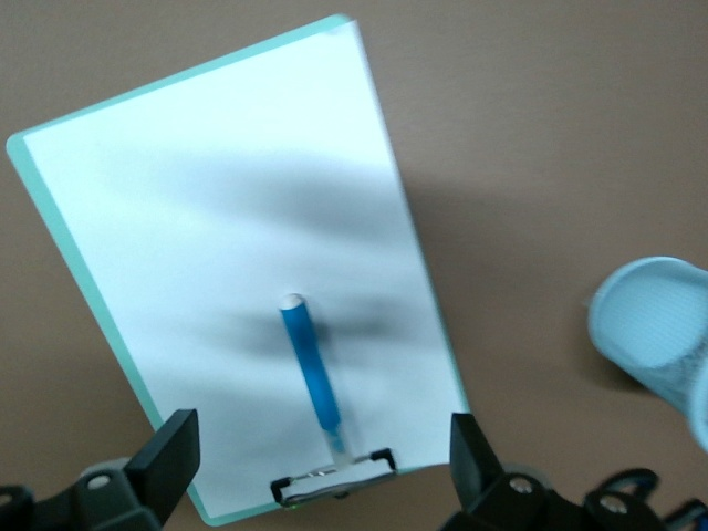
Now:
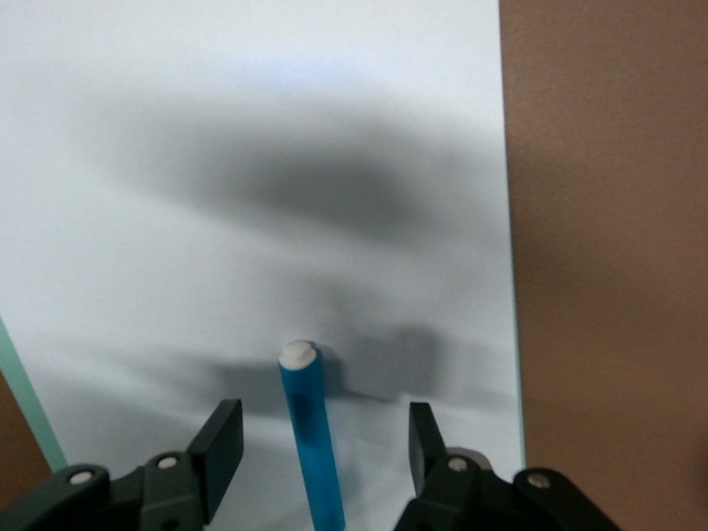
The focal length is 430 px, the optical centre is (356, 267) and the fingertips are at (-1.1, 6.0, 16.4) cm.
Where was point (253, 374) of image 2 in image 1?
[264, 321]
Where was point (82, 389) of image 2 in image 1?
[159, 346]
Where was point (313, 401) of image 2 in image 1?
[305, 331]
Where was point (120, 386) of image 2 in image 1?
[183, 339]
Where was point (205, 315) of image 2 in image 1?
[229, 284]
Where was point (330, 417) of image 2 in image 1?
[318, 343]
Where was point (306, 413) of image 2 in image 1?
[301, 338]
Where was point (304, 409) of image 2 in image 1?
[299, 335]
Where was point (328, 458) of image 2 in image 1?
[321, 371]
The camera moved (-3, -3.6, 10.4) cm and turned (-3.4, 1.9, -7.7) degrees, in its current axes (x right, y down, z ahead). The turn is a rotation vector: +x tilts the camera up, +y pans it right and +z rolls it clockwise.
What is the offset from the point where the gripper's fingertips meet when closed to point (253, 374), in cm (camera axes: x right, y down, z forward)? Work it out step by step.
Same point in image 1: (264, 321)
Lens distortion: small
With the camera's turn undone = (264, 321) rotated by (3.4, -1.9, 7.7) degrees = (245, 282)
Parallax in y = 282 - 374 = -92 px
Pixels from centre = 282 - 267 = 15 px
Depth = (focal length × move down - pixels from centre × move ahead) / parallax = (430 × (-3.6) - 15 × 10.4) / (-92) = (-1548 - 156) / (-92) = -1704 / (-92) = 18.5 cm
Right of the camera = (x - centre x) × depth / focal length = (253 - 356) × 18.5 / 430 = -4.4 cm
Down from the camera = (y - centre y) × depth / focal length = (374 - 267) × 18.5 / 430 = 4.6 cm
Offset = (right, down, depth) - fingertips = (-4.4, 4.6, 18.5) - (-1.1, 6.0, 16.4) = (-3.3, -1.4, 2.1) cm
Between the fingers? no
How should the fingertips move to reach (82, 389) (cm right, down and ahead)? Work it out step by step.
Same point in image 1: (159, 346)
Lens distortion: small
With the camera's turn undone = (159, 346) rotated by (3.4, -1.9, 7.7) degrees = (136, 293)
Parallax in y = 293 - 389 = -96 px
Pixels from centre = 293 - 267 = 26 px
Depth = (focal length × move down - pixels from centre × move ahead) / parallax = (430 × (-3.6) - 26 × 10.4) / (-96) = (-1548 - 270.4) / (-96) = -1818.4 / (-96) = 18.9 cm
Right of the camera ≈ -12.2 cm
Down from the camera ≈ 5.5 cm
Offset = (right, down, depth) - fingertips = (-12.2, 5.5, 18.9) - (-1.1, 6.0, 16.4) = (-11.1, -0.5, 2.5) cm
Between the fingers? no
